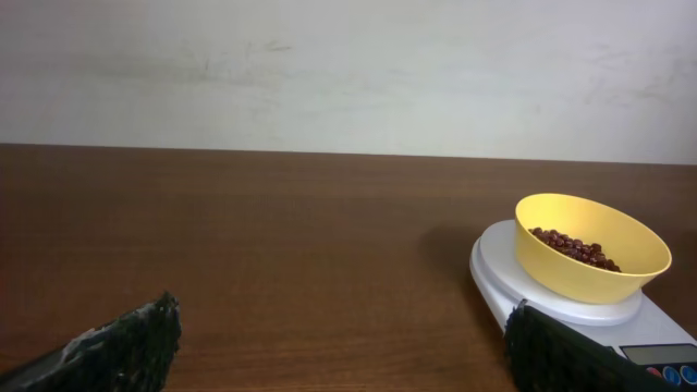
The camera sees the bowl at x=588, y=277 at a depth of 0.267 meters.
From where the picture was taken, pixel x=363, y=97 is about 0.583 meters away.
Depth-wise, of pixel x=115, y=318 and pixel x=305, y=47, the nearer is pixel x=115, y=318.
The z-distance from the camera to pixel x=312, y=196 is 0.492 meters.
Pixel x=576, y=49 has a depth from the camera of 0.574 meters.
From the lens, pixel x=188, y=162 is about 0.550 meters away.
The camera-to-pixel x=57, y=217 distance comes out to 0.405 meters.
